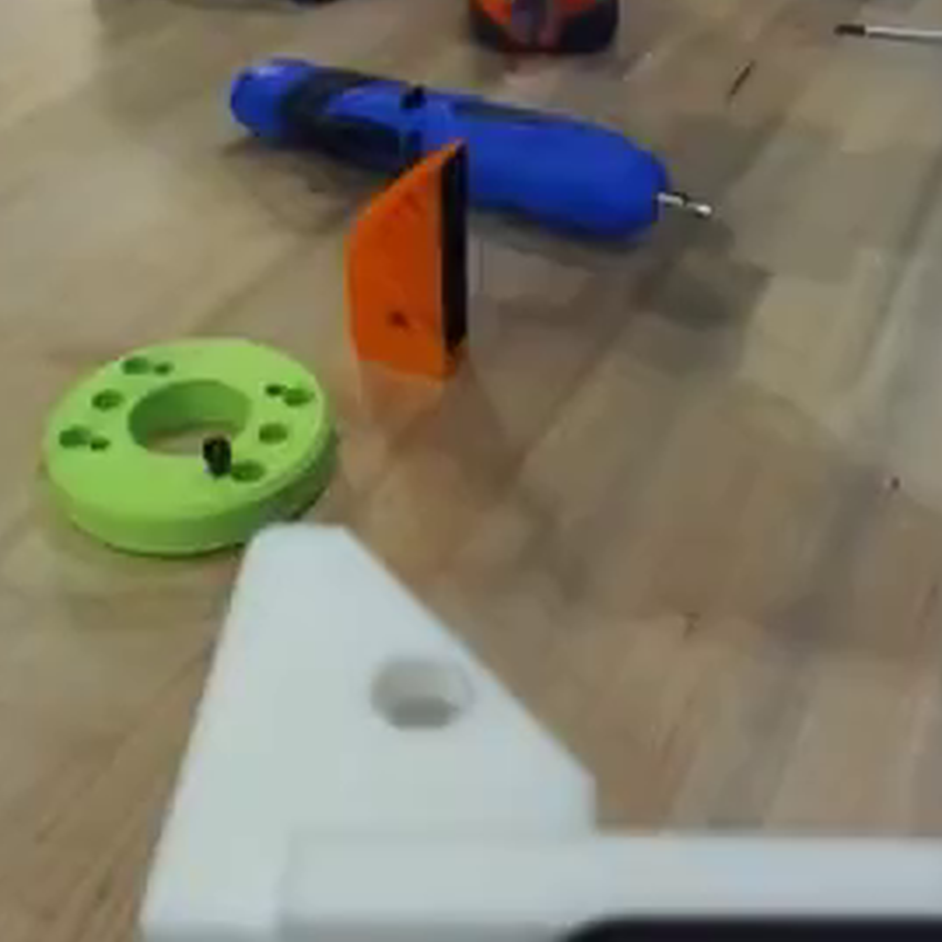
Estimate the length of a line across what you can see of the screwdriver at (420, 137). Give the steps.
Physical span ≈ 22.2 cm
Opposite edges: (234, 91), (713, 211)
Span in pixels = √((713 − 234)² + (211 − 91)²) = 494 px
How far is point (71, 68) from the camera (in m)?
0.649
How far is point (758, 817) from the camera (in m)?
0.325
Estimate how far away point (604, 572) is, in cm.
39.1
